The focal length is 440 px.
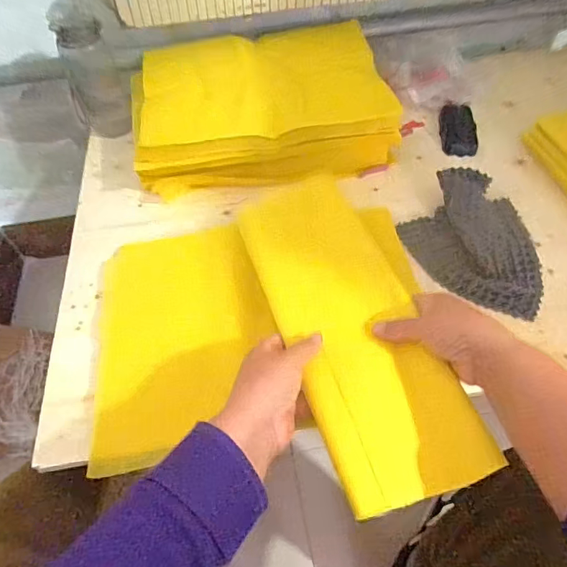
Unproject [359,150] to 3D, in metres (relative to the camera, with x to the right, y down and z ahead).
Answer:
(0.109, -0.193, 0.629)

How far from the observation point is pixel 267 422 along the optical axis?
0.323 metres

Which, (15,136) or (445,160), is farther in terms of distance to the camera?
(15,136)

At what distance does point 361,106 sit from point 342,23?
25.2 centimetres

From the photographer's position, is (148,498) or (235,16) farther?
(235,16)

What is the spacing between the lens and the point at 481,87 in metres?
0.767

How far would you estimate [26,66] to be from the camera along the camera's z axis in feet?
2.563

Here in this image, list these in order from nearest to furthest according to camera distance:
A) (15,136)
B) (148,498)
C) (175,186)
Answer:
(148,498)
(175,186)
(15,136)

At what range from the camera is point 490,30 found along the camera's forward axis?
83.0 centimetres

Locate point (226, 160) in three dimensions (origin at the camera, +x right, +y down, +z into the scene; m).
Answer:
(-0.080, -0.173, 0.612)

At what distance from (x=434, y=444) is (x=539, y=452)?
8.0 centimetres

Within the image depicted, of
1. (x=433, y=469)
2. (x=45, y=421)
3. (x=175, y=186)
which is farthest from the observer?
(x=175, y=186)

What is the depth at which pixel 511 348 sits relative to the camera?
32.7 cm

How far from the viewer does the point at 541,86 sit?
31.48 inches

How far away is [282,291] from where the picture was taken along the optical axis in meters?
0.457

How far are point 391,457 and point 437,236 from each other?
1.036ft

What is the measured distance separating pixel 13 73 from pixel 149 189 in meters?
0.398

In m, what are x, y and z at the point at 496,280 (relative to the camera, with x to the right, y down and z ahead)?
(0.251, -0.004, 0.513)

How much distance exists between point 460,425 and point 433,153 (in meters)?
0.457

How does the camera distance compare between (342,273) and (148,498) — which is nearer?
(148,498)

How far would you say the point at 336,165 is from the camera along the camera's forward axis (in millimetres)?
634

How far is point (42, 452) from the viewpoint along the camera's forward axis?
0.438 m

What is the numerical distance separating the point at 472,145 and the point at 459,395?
0.448 meters
